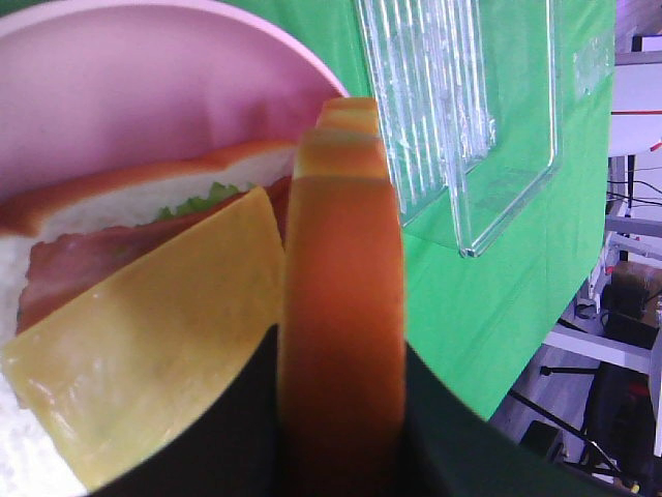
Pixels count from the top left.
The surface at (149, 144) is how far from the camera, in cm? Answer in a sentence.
Relative to the camera, the surface at (149, 144) sits at a depth of 16.7 centimetres.
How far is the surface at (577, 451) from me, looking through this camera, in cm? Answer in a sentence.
Measured from the camera, the surface at (577, 451) is 289.1 centimetres away.
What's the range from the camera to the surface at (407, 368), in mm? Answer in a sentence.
In this image, the depth of the surface at (407, 368) is roughly 93 millimetres.
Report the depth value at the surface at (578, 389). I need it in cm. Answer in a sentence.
In camera coordinates, the surface at (578, 389) has a depth of 343.9 centimetres.
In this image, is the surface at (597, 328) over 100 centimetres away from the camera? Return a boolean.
True
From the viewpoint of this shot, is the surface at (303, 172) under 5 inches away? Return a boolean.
True
